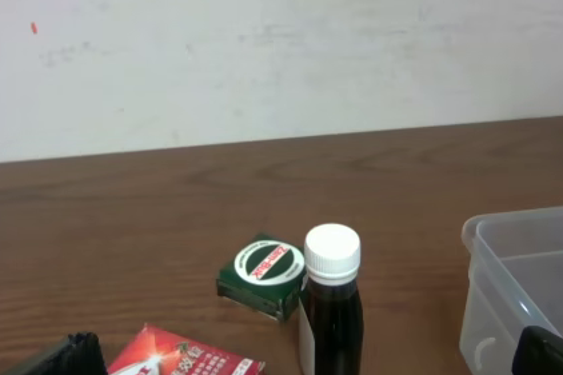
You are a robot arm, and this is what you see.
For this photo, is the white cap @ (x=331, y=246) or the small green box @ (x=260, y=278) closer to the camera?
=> the white cap
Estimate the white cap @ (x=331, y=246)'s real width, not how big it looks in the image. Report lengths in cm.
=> approximately 2.8 cm
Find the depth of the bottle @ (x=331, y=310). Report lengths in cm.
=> approximately 23.5 cm
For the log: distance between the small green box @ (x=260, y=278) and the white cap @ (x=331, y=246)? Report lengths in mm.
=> approximately 124 mm
